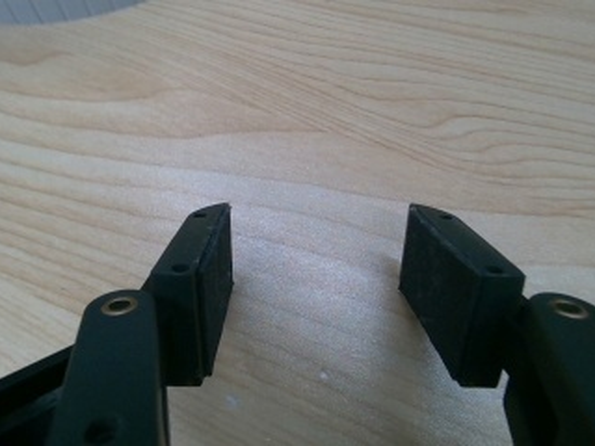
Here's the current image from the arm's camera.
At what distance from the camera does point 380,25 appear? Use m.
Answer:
Approximately 0.167m
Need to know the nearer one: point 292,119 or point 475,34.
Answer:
Point 292,119
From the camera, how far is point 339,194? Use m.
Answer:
Approximately 0.125m
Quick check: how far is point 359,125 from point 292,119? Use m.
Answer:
Approximately 0.023m
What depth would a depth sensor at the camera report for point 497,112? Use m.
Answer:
Approximately 0.142m
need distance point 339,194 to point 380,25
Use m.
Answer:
Approximately 0.087m
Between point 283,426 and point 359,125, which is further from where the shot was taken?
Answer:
Point 359,125
